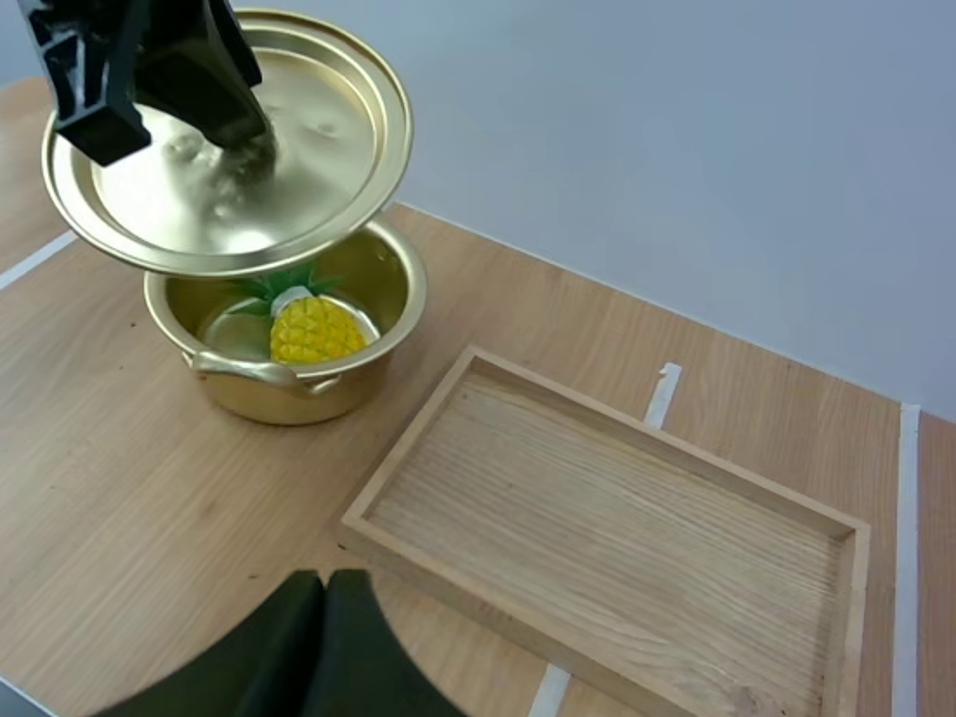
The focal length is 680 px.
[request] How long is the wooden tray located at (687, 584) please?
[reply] 25.8 centimeters.
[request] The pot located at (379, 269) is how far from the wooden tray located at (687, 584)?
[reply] 26.9 centimeters.
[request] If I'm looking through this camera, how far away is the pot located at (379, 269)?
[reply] 45.0 centimeters.
